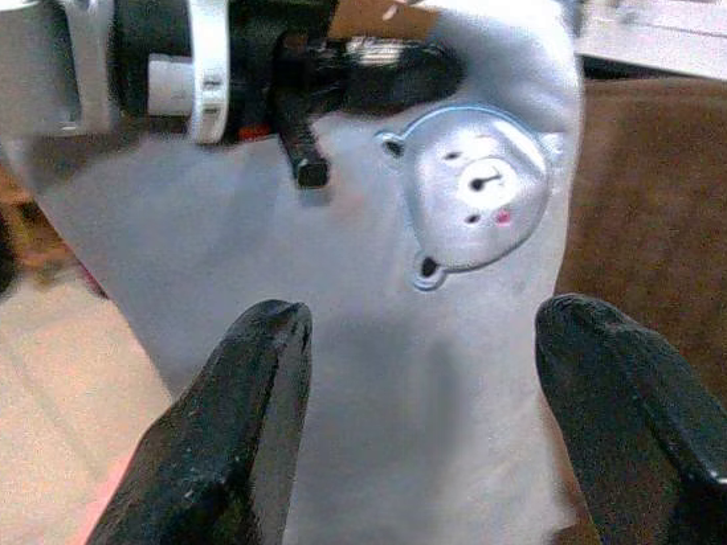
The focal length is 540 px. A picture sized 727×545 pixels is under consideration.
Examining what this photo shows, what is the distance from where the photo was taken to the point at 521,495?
1.140 ft

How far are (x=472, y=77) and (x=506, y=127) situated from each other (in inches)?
1.14

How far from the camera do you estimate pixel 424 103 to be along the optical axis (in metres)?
0.251

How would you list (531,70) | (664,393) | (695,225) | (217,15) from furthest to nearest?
(695,225), (531,70), (217,15), (664,393)

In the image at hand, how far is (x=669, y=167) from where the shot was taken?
22.81 inches

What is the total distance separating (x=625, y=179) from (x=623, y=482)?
613 millimetres

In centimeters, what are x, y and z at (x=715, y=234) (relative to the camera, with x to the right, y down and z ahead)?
(36.7, -3.9, 54.1)

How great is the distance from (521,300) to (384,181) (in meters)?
0.101

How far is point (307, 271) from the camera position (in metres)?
0.255

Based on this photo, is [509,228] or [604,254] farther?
[604,254]

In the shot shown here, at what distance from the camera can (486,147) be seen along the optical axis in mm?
254

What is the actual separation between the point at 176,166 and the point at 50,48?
0.069 m

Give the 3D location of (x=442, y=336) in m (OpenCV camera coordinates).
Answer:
(0.041, 0.034, 0.278)

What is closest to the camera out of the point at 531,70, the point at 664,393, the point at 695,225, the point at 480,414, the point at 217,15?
the point at 664,393

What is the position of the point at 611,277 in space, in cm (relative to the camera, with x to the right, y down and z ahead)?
(28.9, 0.6, 61.3)

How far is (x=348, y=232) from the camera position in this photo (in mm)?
250

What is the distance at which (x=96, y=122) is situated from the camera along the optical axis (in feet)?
0.618

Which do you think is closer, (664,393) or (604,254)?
(664,393)

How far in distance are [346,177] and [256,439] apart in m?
0.189

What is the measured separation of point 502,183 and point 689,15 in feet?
3.400

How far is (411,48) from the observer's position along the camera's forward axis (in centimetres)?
23.0

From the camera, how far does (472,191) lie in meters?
0.257
